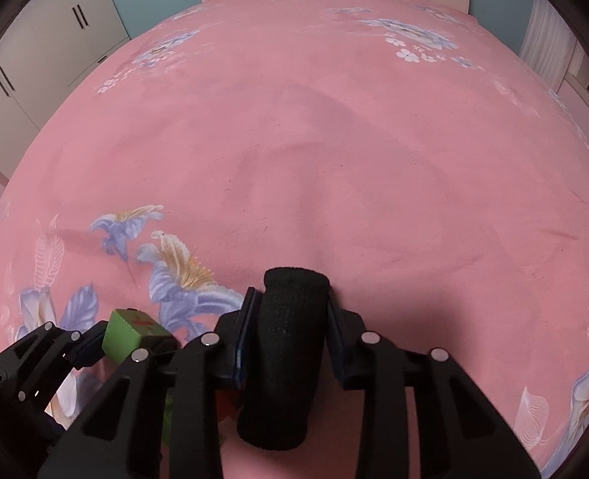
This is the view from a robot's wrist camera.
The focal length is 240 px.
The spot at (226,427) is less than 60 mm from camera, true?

no

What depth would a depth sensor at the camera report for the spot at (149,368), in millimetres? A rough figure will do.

59 mm

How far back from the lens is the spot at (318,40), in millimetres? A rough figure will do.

256 mm

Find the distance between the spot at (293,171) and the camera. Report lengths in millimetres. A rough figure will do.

148 mm

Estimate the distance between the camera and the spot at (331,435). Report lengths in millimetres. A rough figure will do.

88 mm

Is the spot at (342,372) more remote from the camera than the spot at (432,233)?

no

